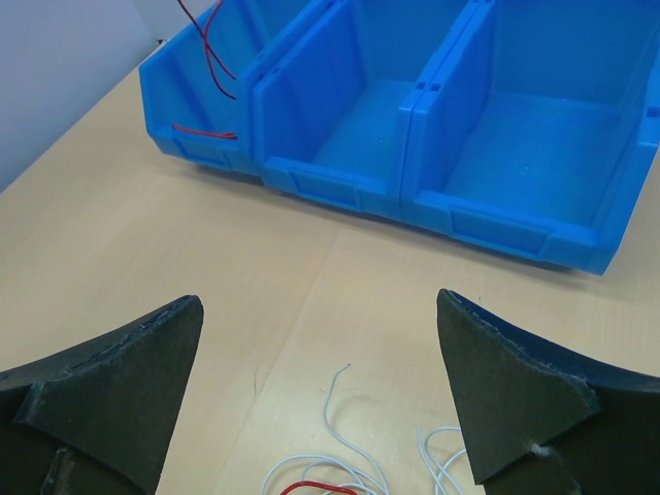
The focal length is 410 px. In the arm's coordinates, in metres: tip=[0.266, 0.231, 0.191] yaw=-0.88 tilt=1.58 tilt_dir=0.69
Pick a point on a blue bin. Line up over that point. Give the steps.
Blue bin: pixel (534, 134)
Where the gripper would land: (383, 435)
Offset right in the image ≈ 0.178 m
Offset up in the image ≈ 0.267 m
Image right, in the arm's axes = (cos(yaw), sin(yaw)) = (cos(-0.88), sin(-0.88)) = (0.637, -0.771)
Image up, in the arm's axes = (-sin(yaw), cos(yaw)) = (0.771, 0.637)
Move = offset right * image right + offset up * image up = 0.178 * (0.637, -0.771) + 0.267 * (0.771, 0.637) = (0.319, 0.033) m
New position = tip + move = (0.266, 0.231) + (0.319, 0.033) = (0.585, 0.264) m
Distance to move = sqrt(0.319^2 + 0.033^2) = 0.321 m
Lined up to begin with (within 0.02 m)? 0.321 >= 0.02, so no
